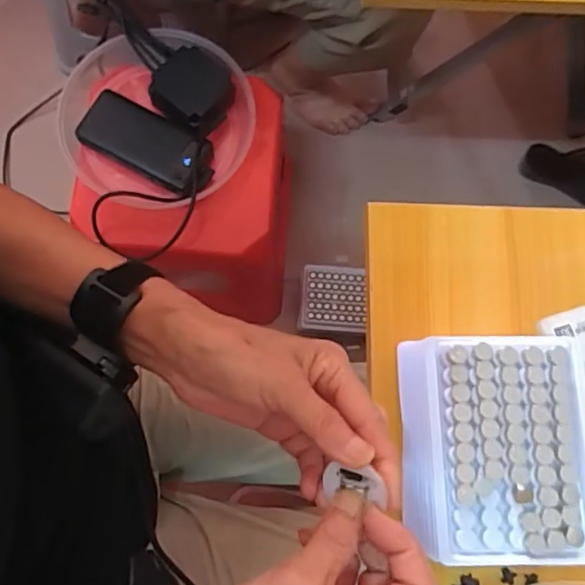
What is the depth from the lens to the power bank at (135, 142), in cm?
67.4
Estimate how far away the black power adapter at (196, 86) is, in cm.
65.8
